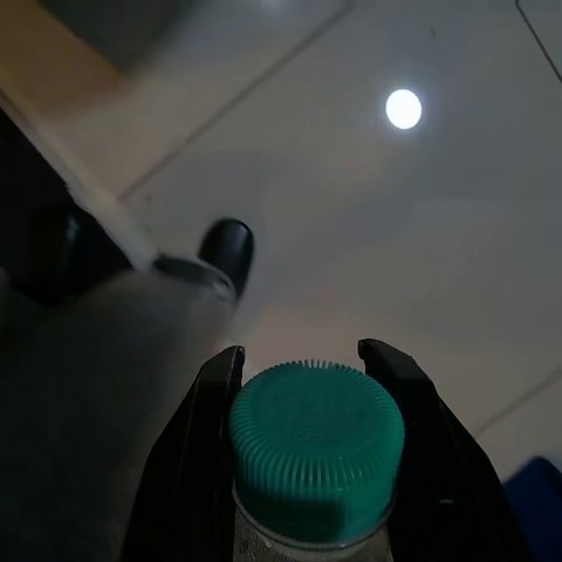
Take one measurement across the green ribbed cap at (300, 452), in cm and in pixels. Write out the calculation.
Physical span ≈ 2.5 cm
Edge pixels: (231, 441), (397, 468)
Apparent span = √((397 - 231)² + (468 - 441)²) = 168 px
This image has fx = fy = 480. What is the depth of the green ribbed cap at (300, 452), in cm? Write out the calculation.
Depth = focal length · physical span / apparent span = 480 · 2.5 / 168 = 7.1 cm
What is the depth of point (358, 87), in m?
0.587
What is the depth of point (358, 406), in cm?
7.6
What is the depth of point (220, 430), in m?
0.077
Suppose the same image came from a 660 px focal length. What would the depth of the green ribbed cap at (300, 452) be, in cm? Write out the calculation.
Depth = focal length · physical span / apparent span = 660 · 2.5 / 168 = 9.8 cm
